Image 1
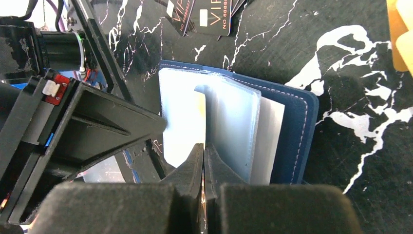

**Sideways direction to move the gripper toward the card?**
right

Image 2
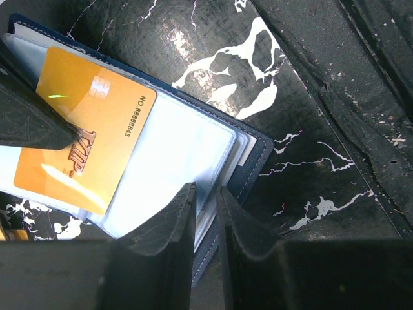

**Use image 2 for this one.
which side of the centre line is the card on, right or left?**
left

